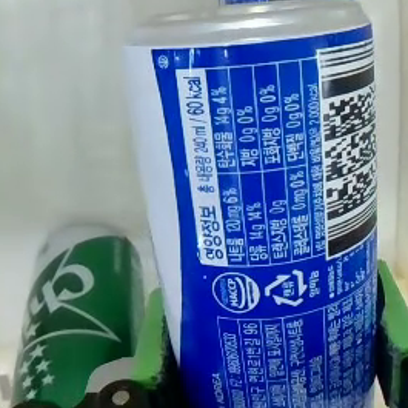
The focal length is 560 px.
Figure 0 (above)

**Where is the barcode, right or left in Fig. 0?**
right

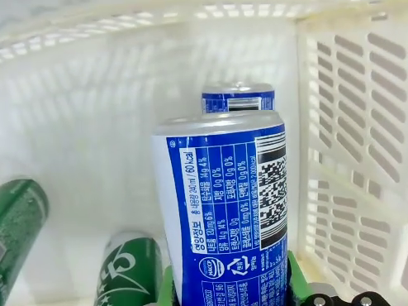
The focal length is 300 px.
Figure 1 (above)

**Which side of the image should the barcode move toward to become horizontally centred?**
left

